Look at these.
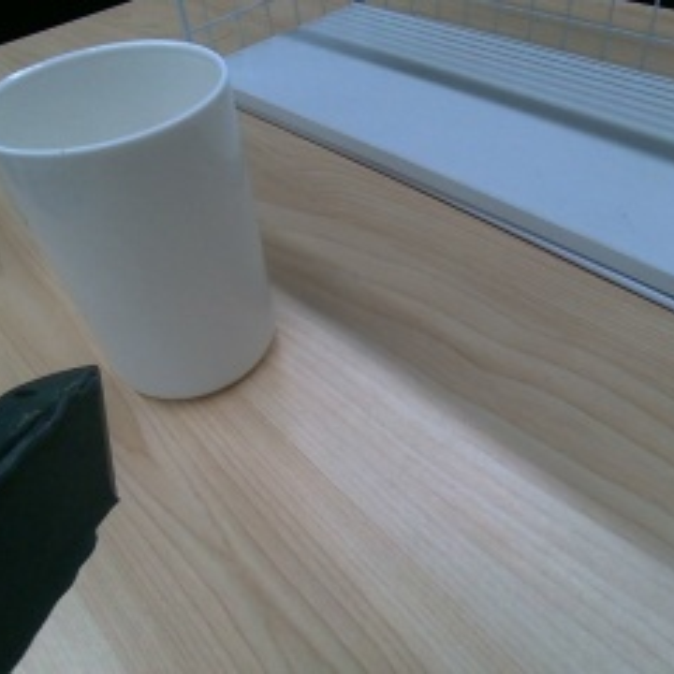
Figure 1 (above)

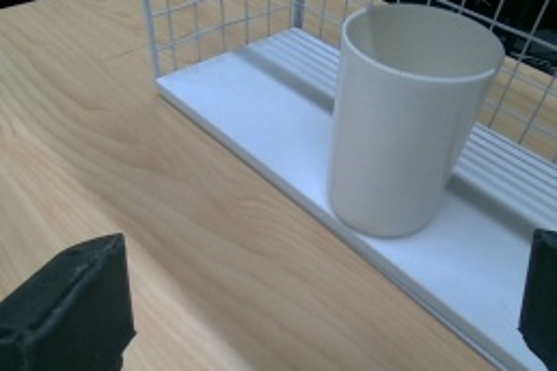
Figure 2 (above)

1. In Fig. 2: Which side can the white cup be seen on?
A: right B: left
A
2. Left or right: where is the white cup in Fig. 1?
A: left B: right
A
